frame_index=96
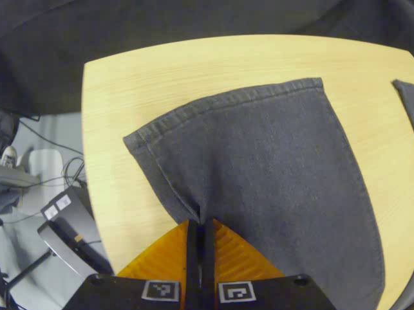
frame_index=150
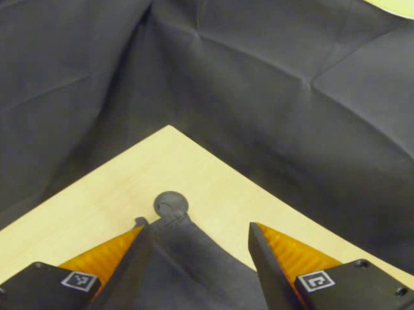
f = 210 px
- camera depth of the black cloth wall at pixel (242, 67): 496mm
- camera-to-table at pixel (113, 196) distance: 315mm
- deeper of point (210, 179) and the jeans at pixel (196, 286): point (210, 179)
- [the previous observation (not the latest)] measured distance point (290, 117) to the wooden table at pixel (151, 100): 147mm
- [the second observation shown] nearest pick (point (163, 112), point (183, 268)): point (183, 268)
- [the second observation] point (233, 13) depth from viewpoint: 437mm
